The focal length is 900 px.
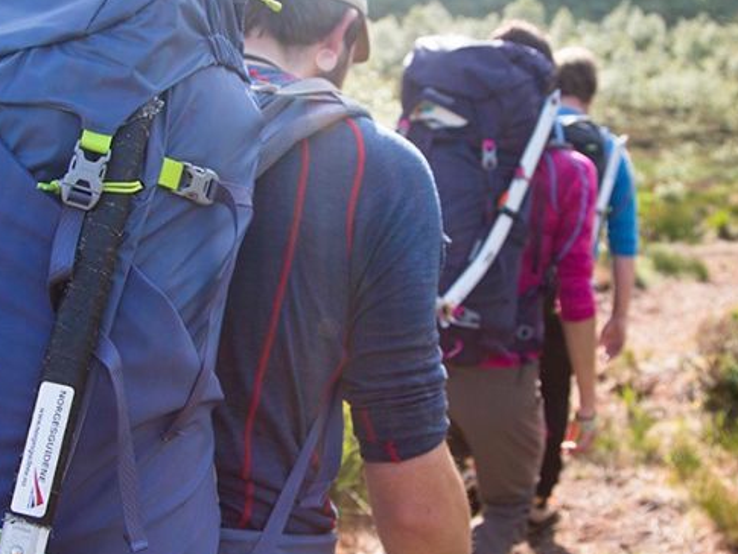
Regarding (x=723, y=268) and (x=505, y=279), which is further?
(x=723, y=268)

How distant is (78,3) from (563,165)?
210cm

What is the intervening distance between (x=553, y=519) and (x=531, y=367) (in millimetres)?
1752

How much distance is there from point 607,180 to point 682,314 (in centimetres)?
515

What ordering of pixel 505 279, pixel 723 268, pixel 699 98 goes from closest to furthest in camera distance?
pixel 505 279, pixel 723 268, pixel 699 98

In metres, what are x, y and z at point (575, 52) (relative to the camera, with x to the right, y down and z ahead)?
(0.90, -0.98, 3.95)

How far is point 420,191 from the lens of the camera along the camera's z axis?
58.8 inches

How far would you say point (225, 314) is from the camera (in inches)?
58.5

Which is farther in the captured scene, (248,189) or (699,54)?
(699,54)

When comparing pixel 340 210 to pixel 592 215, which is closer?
pixel 340 210

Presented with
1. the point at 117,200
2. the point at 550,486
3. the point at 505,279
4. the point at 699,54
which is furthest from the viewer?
the point at 699,54

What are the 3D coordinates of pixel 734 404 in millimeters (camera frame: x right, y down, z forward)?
(2261, 789, 5682)

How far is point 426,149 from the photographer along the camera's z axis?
285 centimetres

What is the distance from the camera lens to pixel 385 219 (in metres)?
1.47

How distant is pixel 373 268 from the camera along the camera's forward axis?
149 cm

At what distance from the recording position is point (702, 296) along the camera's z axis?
9.31 m

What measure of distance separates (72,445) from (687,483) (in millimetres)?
4305

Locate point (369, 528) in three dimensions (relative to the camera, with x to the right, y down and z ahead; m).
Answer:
(0.00, 1.22, 4.35)

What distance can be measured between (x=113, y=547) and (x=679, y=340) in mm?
6876

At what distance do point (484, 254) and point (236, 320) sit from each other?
55.5 inches

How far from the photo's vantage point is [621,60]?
149 feet

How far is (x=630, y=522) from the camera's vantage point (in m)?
4.55

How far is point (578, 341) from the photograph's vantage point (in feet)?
11.1
